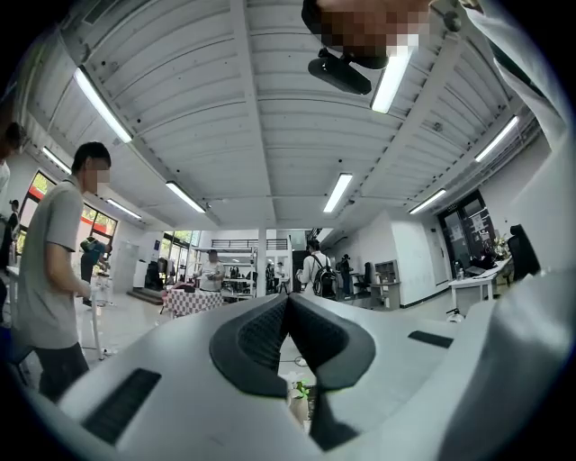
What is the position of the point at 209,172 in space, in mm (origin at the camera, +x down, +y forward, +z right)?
(-1080, 2322, -1497)

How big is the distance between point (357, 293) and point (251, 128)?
556.3cm

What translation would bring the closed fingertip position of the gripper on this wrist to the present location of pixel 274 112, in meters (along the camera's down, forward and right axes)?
(-1.505, 1.296, -0.164)

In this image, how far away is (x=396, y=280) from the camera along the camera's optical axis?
9.637 ft

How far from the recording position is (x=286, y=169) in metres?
2.387

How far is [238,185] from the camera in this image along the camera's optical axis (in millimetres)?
2779

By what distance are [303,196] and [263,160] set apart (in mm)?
1397

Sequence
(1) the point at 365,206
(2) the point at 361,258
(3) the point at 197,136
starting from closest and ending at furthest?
1. (3) the point at 197,136
2. (1) the point at 365,206
3. (2) the point at 361,258

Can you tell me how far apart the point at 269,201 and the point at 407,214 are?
13.846 feet

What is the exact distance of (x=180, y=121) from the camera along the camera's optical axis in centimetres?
128.6

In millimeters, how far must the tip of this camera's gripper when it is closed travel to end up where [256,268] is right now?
4113

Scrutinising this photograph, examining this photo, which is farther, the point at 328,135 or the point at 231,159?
the point at 231,159

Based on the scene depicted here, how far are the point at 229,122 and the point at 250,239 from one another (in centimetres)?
515.4

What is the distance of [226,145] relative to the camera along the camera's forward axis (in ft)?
5.950

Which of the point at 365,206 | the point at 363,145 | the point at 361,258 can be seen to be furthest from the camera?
the point at 361,258

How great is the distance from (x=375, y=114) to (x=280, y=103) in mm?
1266

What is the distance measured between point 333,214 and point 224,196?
3229 mm

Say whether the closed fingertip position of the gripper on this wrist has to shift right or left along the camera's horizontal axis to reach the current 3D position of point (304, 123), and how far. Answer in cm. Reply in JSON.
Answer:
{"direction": "right", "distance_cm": 23.6}

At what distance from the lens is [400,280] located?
2842 millimetres

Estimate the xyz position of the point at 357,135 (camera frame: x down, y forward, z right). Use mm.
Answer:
(-1380, 1655, 1060)

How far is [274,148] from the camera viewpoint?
1.937 meters

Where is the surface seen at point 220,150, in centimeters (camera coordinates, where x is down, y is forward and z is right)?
(-125.1, 190.1, -105.9)

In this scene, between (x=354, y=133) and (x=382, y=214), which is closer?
(x=354, y=133)

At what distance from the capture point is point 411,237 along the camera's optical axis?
3.206 metres

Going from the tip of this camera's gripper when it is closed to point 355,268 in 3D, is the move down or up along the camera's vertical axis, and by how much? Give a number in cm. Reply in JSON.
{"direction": "down", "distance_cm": 162.8}

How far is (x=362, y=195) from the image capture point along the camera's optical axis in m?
2.833

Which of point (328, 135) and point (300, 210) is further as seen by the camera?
point (300, 210)
